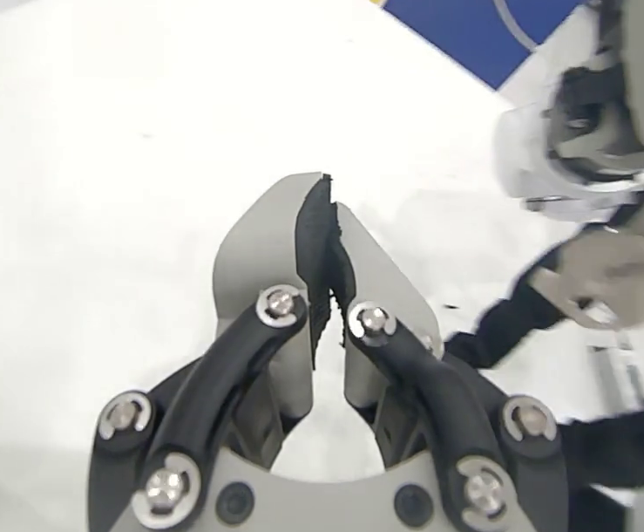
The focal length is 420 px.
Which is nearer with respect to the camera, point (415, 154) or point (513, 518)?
point (513, 518)

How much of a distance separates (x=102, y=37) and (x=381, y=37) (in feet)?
1.26

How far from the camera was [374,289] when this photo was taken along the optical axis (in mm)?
100

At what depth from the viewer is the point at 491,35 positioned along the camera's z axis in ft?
3.24

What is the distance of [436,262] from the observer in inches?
16.49

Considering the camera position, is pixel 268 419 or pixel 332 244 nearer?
pixel 268 419

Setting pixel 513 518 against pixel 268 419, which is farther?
pixel 268 419

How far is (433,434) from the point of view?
7.4cm

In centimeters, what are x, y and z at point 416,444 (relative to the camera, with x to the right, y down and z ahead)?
(1.7, 3.3, 8.1)

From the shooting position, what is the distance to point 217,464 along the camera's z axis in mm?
68

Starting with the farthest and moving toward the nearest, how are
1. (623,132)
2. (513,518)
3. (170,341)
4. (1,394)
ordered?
(170,341), (1,394), (623,132), (513,518)

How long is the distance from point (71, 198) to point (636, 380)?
1548 mm

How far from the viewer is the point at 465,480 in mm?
65

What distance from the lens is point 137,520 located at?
2.36 inches

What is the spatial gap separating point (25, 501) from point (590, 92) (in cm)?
32.4

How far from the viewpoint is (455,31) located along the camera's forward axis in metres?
1.03

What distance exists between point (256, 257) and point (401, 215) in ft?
1.12

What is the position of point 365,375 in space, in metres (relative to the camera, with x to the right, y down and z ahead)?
(0.009, 0.023, 0.093)

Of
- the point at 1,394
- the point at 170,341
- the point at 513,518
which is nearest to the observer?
the point at 513,518

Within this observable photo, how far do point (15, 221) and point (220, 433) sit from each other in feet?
0.95

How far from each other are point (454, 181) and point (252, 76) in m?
0.26

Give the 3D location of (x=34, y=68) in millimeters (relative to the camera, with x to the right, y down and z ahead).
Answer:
(-248, -168, 333)

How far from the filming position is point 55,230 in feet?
0.94
